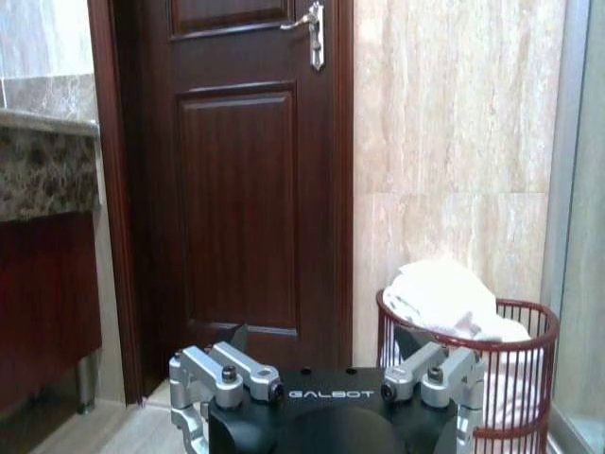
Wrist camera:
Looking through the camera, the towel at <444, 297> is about 653 mm away.
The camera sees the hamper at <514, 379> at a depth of 613 mm.
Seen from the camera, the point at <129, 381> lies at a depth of 1110 mm.
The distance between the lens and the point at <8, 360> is 845 mm.
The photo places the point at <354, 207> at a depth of 883 mm.
